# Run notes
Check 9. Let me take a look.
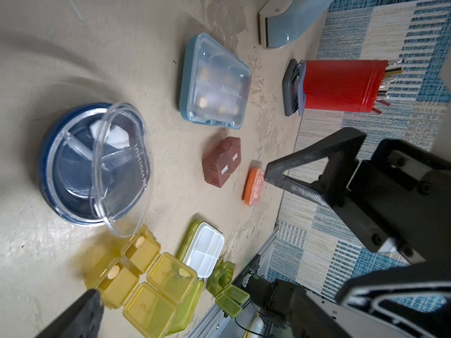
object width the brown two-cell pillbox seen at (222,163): 4.0 cm
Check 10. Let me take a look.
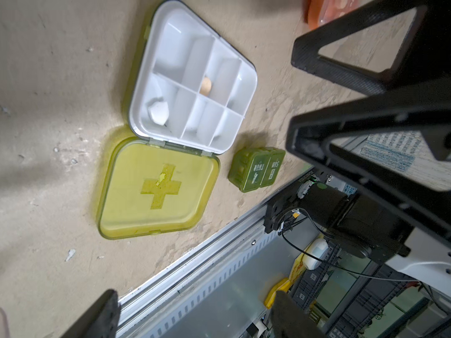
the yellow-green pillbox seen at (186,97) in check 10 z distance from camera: 13.1 cm
